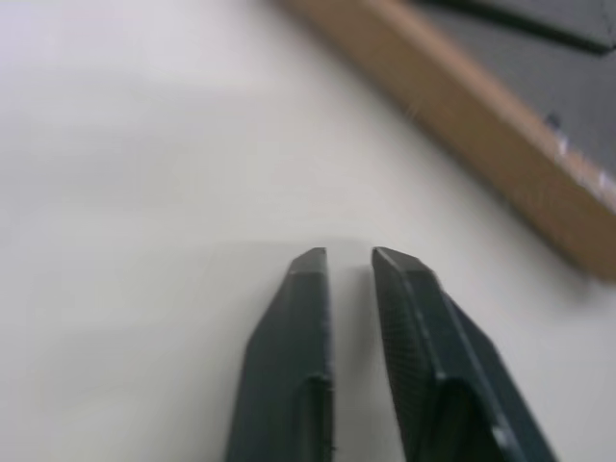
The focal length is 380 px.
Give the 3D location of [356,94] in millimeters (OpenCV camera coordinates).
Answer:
(17, -47, 129)

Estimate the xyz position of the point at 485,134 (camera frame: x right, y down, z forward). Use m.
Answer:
(0.053, -0.029, 0.113)

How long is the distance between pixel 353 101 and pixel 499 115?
45 mm

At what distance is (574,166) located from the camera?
104 mm

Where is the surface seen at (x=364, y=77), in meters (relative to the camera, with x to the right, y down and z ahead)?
(0.020, -0.054, 0.132)

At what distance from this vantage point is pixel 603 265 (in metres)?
0.113

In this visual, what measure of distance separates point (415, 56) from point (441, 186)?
0.134 ft

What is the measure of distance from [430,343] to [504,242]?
0.228 feet

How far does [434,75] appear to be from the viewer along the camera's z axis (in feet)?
0.370

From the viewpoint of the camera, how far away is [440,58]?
4.29 inches

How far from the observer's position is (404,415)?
70 mm

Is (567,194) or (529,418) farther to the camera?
(567,194)

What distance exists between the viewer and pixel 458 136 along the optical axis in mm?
120

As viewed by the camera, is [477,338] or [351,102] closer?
[477,338]

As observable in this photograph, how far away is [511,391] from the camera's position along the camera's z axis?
0.062 m

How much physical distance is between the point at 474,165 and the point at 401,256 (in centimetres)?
5.5

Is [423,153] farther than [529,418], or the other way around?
[423,153]

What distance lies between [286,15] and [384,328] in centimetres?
11.5

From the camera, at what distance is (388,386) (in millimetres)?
82

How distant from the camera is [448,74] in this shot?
0.109m

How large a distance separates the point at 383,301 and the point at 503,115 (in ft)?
0.214
